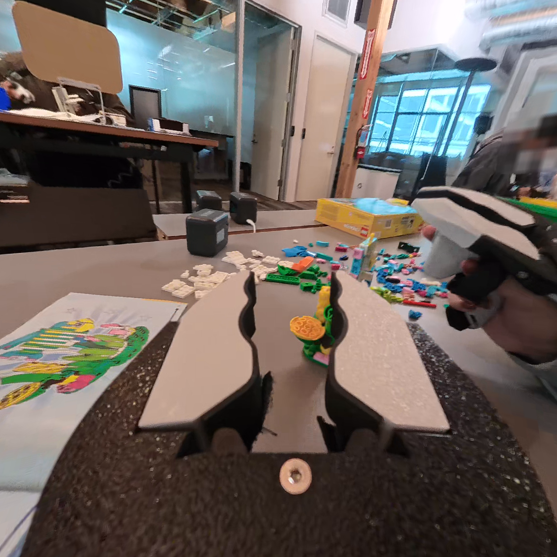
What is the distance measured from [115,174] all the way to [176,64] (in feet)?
8.68

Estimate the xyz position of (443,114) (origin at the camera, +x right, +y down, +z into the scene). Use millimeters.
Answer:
(3004, -2916, 4774)

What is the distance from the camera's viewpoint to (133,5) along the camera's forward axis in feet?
9.70

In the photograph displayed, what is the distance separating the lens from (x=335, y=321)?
101mm

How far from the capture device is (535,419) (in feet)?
0.65

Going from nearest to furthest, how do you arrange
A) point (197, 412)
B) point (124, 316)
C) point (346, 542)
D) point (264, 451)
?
point (346, 542) < point (197, 412) < point (264, 451) < point (124, 316)

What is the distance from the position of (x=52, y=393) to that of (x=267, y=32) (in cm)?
534.1

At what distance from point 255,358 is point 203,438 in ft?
0.08

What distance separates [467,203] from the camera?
0.689 ft

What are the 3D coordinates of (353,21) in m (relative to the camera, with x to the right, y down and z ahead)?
(1.183, -3.949, 4.285)

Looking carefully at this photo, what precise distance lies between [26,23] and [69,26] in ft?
0.45

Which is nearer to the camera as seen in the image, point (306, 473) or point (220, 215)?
point (306, 473)

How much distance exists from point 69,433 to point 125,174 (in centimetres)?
165.6

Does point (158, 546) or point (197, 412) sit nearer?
point (158, 546)

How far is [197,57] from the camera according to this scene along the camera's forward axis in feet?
11.20

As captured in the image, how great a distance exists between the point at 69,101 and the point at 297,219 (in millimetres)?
1723

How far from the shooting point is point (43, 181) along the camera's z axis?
162.4cm

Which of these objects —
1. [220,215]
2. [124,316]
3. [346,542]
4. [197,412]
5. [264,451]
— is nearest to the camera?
[346,542]

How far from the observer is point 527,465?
50 mm

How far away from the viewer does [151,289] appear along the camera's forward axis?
0.33 metres

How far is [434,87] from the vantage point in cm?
476.0

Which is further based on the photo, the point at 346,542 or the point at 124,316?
the point at 124,316

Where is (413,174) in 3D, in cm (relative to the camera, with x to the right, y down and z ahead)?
(250.7, -187.7, 484.5)
